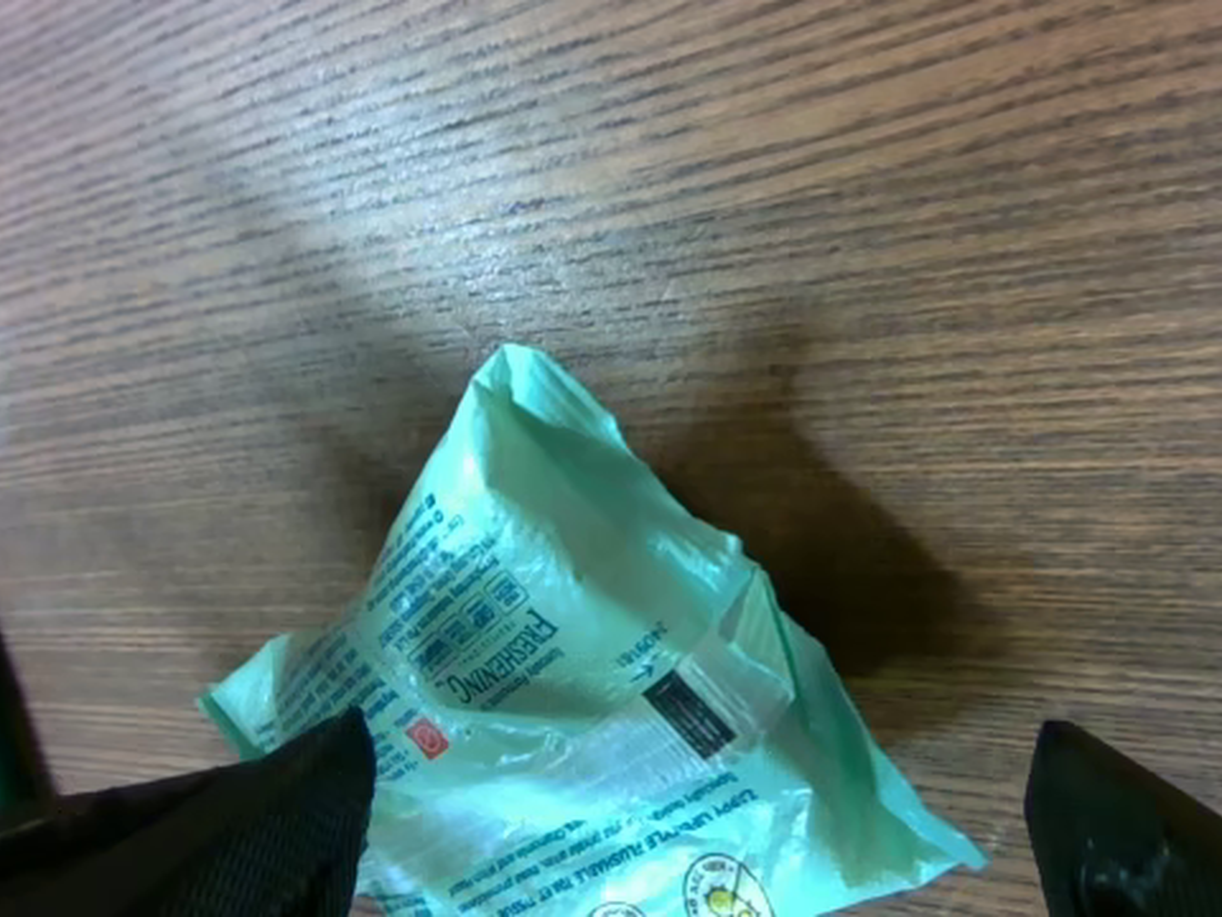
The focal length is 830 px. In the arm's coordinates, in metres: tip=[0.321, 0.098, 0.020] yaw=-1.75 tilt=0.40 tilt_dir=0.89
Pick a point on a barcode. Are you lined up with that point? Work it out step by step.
Barcode: at (670, 696)
Going straight down, the gripper lands at: (699, 757)
Offset right in the picture ≈ -0.003 m
Offset up in the picture ≈ 0.008 m
Picture right, in the arm's axes = (cos(yaw), sin(yaw)) = (cos(-1.75), sin(-1.75)) = (-0.178, -0.984)
Picture up, in the arm's axes = (-sin(yaw), cos(yaw)) = (0.984, -0.178)
Move = offset right × picture right + offset up × picture up = -0.003 × (-0.178, -0.984) + 0.008 × (0.984, -0.178) = (0.008, 0.002) m
Target = tip + move = (0.321, 0.098) + (0.008, 0.002) = (0.329, 0.100) m
Distance to move = √(0.008² + 0.002²) = 0.008 m
Lined up (within 0.02 m)? 0.008 < 0.02, so yes
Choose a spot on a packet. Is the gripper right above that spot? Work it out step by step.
Packet: at (637, 773)
Going straight down, the gripper lands at: (699, 757)
Offset right in the picture ≈ -0.008 m
Offset up in the picture ≈ -0.005 m
Picture right, in the arm's axes = (cos(yaw), sin(yaw)) = (cos(-1.75), sin(-1.75)) = (-0.178, -0.984)
Picture up, in the arm's axes = (-sin(yaw), cos(yaw)) = (0.984, -0.178)
Move = offset right × picture right + offset up × picture up = -0.008 × (-0.178, -0.984) + (-0.005) × (0.984, -0.178) = (-0.003, 0.009) m
Target = tip + move = (0.321, 0.098) + (-0.003, 0.009) = (0.318, 0.107) m
Distance to move = √((-0.003)² + 0.009²) = 0.009 m
Lined up (within 0.02 m)? 0.009 < 0.02, so yes
